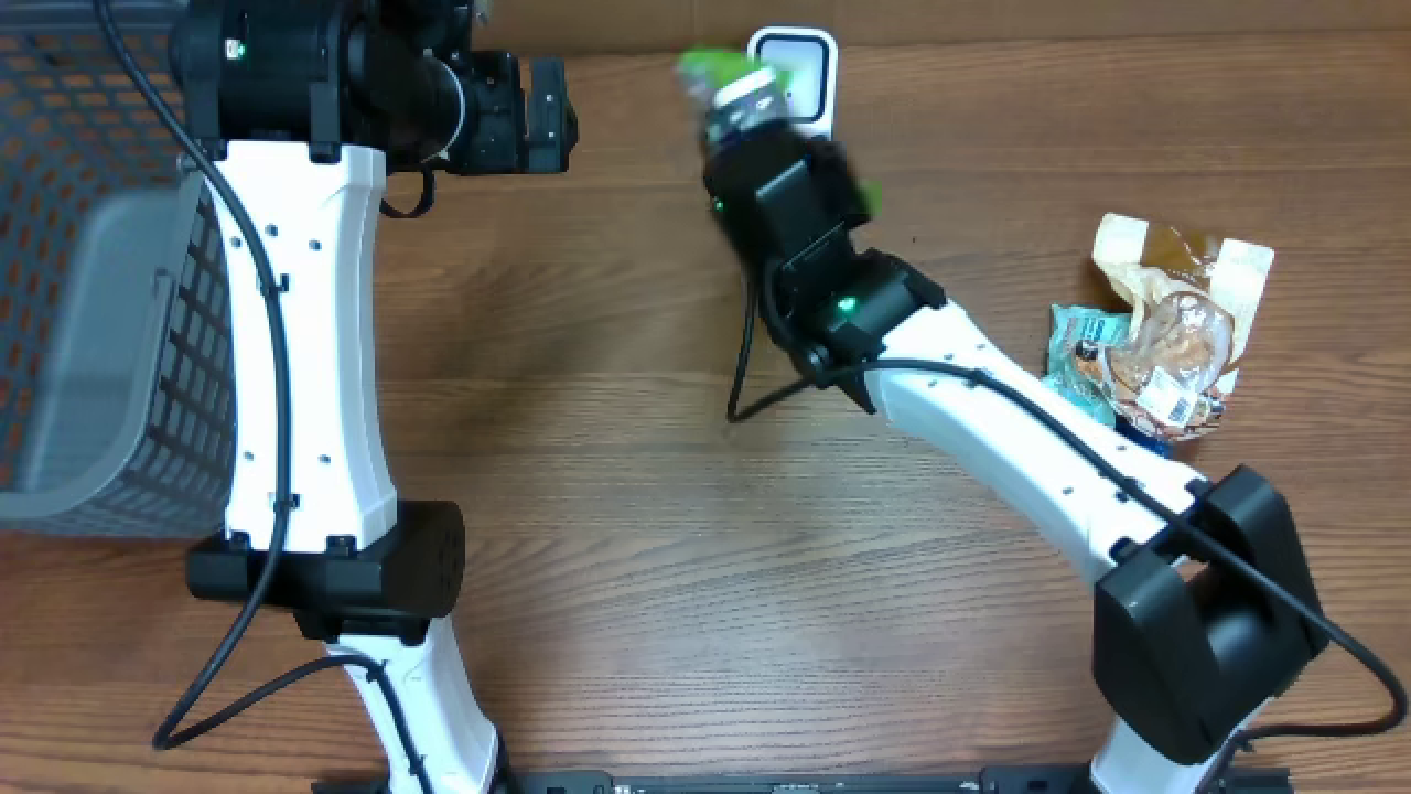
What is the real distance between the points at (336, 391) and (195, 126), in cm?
12.2
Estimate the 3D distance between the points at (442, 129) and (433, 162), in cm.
4.1
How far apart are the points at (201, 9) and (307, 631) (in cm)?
30.9
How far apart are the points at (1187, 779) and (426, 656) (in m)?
0.426
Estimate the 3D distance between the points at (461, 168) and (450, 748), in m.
0.357
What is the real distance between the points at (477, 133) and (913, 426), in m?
0.302
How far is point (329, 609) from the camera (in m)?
0.523
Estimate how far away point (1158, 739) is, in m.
0.482
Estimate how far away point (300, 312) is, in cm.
42.8
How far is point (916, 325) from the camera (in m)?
0.554
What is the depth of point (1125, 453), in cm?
47.4
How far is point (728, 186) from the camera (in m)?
0.583
